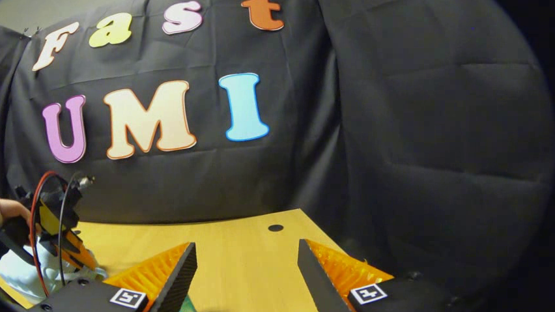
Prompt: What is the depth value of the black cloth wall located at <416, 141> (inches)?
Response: 24.0

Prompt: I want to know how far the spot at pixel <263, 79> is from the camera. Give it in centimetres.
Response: 90.8

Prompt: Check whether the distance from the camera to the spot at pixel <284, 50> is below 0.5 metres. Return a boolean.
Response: false

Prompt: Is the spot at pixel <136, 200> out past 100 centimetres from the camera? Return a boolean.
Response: false

